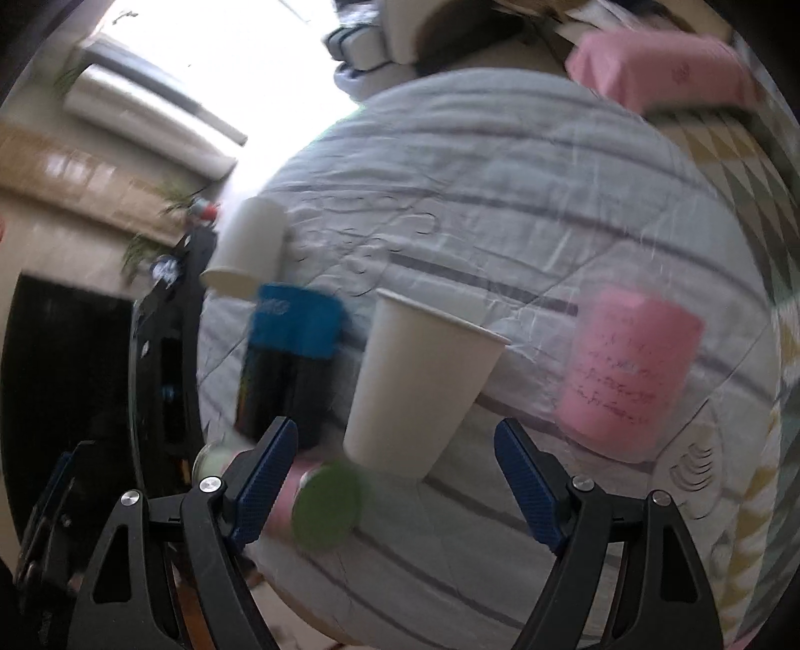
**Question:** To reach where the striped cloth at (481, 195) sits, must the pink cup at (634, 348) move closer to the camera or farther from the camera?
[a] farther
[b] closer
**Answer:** a

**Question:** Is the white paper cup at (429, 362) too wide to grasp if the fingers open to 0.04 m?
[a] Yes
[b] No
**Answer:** a

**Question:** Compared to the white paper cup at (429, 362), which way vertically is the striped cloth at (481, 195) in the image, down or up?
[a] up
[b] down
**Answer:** a

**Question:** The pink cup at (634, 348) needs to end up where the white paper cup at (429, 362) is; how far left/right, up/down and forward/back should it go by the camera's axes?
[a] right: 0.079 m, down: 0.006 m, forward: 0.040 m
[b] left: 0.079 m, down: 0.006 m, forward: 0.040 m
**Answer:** b

